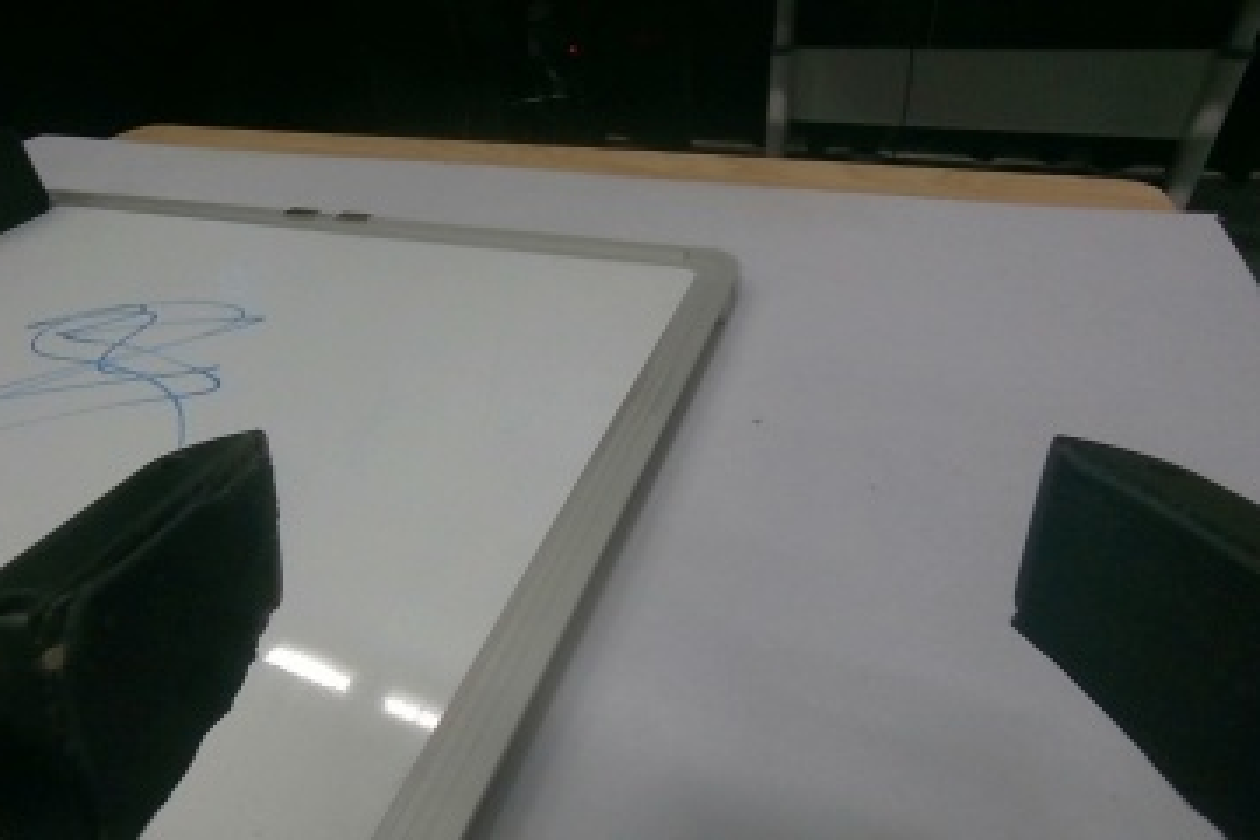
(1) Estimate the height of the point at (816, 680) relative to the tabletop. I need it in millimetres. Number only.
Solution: 0
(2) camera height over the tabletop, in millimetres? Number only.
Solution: 157
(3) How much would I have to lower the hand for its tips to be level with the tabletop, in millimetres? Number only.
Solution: 82
